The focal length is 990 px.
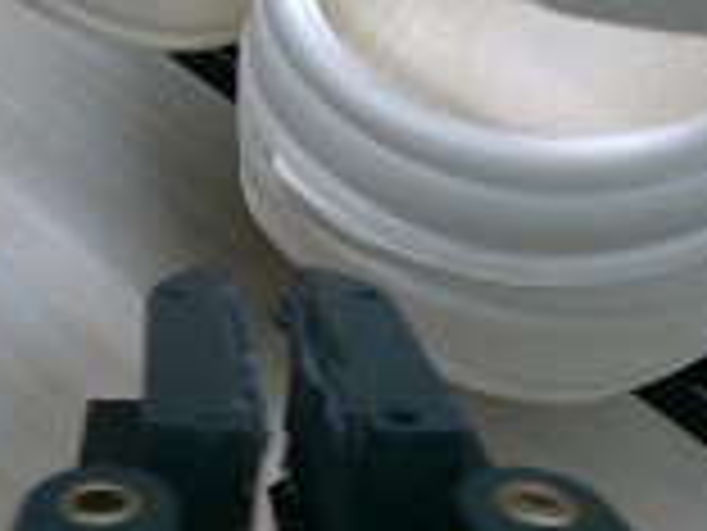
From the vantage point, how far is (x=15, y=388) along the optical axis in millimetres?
230

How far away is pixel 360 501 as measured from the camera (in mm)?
79

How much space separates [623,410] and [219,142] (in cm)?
13.8

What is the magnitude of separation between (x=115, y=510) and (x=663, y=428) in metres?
0.224

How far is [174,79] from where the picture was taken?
31.9cm

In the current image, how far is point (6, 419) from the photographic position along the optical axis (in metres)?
0.224

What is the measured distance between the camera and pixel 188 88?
0.318 metres

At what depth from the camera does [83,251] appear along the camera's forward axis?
26.3 cm

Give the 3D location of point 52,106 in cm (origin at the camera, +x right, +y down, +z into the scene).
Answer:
(-9.4, -5.0, 29.8)

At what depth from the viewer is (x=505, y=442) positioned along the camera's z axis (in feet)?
0.837

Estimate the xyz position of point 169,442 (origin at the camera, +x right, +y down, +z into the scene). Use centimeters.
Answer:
(-1.5, 1.4, 7.7)

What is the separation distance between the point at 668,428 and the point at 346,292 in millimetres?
189

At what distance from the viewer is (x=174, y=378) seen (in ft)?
0.275

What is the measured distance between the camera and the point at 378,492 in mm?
79

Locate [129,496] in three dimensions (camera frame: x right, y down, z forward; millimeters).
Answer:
(-17, 17, 70)
